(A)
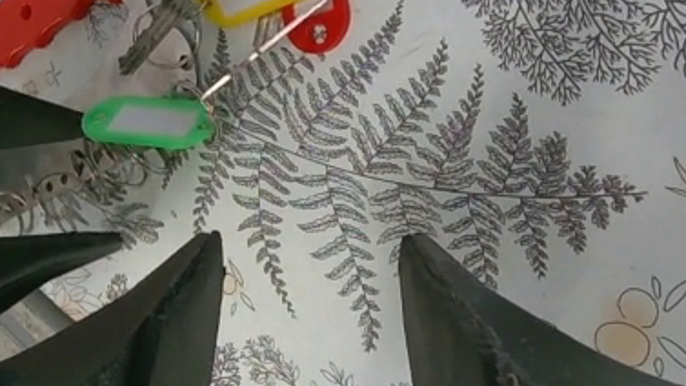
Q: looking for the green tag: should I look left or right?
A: Left
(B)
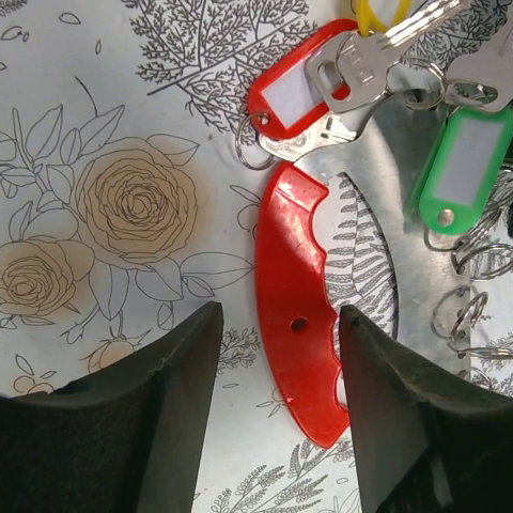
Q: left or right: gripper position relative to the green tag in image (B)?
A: Left
